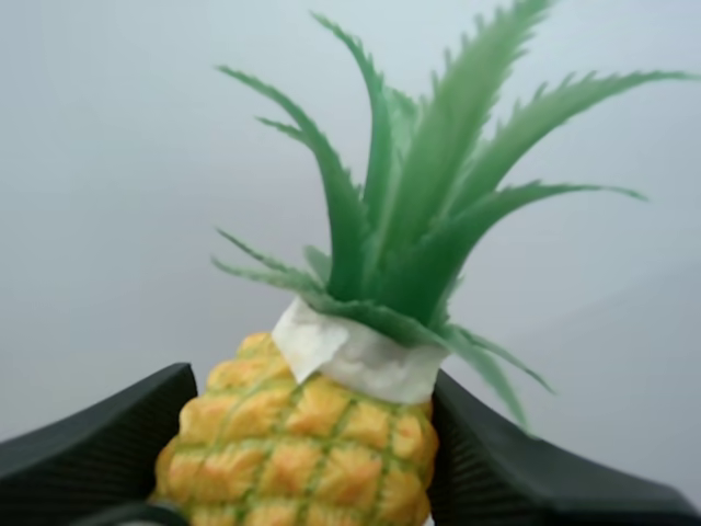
Between the yellow pineapple at column 301, row 433 and the spot at column 131, row 171, how far is it? A rough figure will do.

The direct distance between the spot at column 131, row 171 and the yellow pineapple at column 301, row 433 works out to 11 inches.

ok so the yellow pineapple at column 301, row 433 and the spot at column 322, row 72, which one is further away from the camera in this shot

Measured from the camera, the farther of the yellow pineapple at column 301, row 433 and the spot at column 322, row 72 is the spot at column 322, row 72.

Using depth, how far is the spot at column 536, row 412 from the spot at column 35, row 61? A rough figure will do.

As the crow flies, the spot at column 536, row 412 to the spot at column 35, row 61 is 18 inches.

Straight-line distance, the spot at column 232, row 324 to the spot at column 265, row 368? A rough figure will do.

Straight-line distance, the spot at column 232, row 324 to the spot at column 265, row 368: 9 inches.

Work out how far the spot at column 674, row 187 is from the spot at column 322, row 72. A rough figure will do.

The direct distance between the spot at column 674, row 187 and the spot at column 322, row 72 works out to 9 inches.

How far is the spot at column 35, row 61 from me, looking through this camera? A rough figure will do.

The image puts the spot at column 35, row 61 at a depth of 12 inches.

Check: the spot at column 536, row 412 nearer than 5.5 inches to camera? Yes or no?

No.

